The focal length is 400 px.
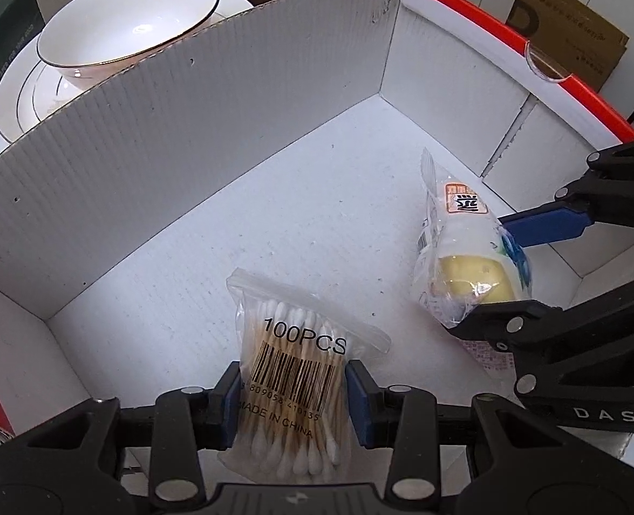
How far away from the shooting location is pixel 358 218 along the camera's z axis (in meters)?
0.24

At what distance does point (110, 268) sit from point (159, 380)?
0.07 metres

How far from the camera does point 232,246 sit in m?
0.22

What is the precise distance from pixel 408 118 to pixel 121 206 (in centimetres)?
20.6

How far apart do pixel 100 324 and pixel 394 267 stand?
0.549 feet

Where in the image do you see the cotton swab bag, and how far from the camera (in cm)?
[295,374], 14.3 cm

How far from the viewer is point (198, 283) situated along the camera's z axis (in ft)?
0.70

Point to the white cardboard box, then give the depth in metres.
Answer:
(171,174), 0.197 metres

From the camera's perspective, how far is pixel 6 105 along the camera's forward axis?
20.8cm

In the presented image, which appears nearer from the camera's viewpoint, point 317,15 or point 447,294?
point 447,294

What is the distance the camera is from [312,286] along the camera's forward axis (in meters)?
0.22

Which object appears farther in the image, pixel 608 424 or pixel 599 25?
pixel 599 25

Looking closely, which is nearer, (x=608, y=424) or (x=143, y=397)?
(x=608, y=424)

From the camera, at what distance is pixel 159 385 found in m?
0.19

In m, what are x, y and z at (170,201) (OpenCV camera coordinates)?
(-0.080, -0.032, 0.212)

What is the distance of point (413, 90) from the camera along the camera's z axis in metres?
0.26

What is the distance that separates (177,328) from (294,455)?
101 mm

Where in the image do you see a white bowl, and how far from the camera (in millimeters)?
(128,32), 220 millimeters

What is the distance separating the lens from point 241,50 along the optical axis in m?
0.17

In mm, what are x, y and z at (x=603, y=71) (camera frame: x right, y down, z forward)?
(1082, -705, 1116)
